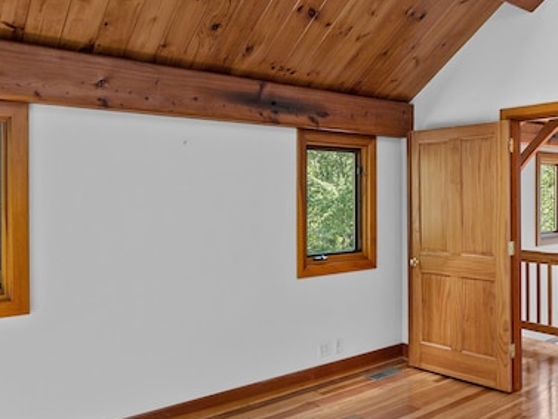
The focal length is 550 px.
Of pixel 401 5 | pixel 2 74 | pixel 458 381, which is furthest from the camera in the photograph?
pixel 458 381

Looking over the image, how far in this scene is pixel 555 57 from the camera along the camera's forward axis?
3.68 meters

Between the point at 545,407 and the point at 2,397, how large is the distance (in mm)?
3383

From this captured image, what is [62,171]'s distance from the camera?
3245 millimetres

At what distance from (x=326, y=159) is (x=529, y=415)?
2419 mm

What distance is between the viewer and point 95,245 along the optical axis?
11.0 ft

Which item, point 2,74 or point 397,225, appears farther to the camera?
point 397,225

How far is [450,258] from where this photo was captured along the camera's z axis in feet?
14.2

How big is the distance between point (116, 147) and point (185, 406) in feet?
5.70

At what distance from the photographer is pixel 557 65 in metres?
3.67

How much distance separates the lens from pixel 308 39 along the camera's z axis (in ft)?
12.0

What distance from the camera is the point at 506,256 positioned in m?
3.90

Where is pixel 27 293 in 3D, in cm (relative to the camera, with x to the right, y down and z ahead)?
(-136, 46, 314)

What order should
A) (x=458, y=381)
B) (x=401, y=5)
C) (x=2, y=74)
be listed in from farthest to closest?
(x=458, y=381) → (x=401, y=5) → (x=2, y=74)

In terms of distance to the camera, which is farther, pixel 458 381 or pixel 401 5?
pixel 458 381

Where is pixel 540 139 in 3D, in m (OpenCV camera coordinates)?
(2.62, -0.70, 5.23)

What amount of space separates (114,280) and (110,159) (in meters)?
0.73

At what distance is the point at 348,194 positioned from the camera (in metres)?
4.70

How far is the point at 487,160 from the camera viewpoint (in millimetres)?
4005

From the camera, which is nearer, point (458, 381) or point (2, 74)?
point (2, 74)

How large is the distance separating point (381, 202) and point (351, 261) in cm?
60

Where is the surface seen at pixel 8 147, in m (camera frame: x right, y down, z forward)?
(-1.44, -0.34, 3.08)

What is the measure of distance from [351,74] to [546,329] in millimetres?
2981
